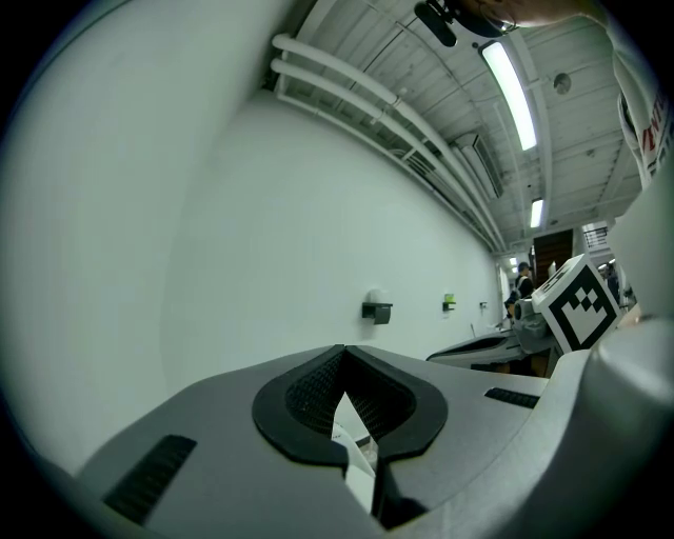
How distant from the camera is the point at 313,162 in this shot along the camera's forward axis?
0.916 meters

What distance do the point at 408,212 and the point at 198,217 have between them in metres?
1.540

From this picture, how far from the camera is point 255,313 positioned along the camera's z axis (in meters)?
0.653

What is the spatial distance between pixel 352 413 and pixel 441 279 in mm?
1509

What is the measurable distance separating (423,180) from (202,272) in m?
2.044

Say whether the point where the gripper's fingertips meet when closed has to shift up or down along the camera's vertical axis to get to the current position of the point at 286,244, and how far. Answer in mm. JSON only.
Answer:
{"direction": "up", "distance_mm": 172}

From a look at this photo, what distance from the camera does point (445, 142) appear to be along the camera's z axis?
4.303 ft

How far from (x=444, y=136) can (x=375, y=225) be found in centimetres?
144.7

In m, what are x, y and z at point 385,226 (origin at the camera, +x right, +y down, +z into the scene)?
(0.348, -0.320, 1.178)

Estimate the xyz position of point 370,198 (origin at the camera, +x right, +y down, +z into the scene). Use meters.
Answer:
(0.223, -0.529, 1.135)

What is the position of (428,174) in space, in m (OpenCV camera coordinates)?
(1.017, -1.099, 1.560)

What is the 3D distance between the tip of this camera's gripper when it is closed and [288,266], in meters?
0.708

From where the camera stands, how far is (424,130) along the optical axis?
985 millimetres

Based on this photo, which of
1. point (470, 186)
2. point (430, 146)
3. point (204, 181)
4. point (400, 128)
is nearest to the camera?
point (204, 181)

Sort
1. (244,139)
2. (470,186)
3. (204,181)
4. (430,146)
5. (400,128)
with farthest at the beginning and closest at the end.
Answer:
(470,186) > (430,146) > (400,128) > (244,139) > (204,181)

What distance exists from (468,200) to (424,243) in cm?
117.2

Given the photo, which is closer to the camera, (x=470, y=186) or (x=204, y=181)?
(x=204, y=181)

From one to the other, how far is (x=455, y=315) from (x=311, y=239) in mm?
1944

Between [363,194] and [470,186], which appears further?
[470,186]

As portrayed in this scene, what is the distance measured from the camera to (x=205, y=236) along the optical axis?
574 millimetres

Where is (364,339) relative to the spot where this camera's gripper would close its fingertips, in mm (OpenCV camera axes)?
(144, 393, 831)

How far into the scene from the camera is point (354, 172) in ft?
3.586

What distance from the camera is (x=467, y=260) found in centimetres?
214.2

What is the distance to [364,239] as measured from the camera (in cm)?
104.7

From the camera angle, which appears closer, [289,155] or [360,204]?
[289,155]

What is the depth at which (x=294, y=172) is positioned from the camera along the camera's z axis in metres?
0.840

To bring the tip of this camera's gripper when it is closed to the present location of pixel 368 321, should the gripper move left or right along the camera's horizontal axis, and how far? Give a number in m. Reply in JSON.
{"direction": "right", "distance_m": 0.166}
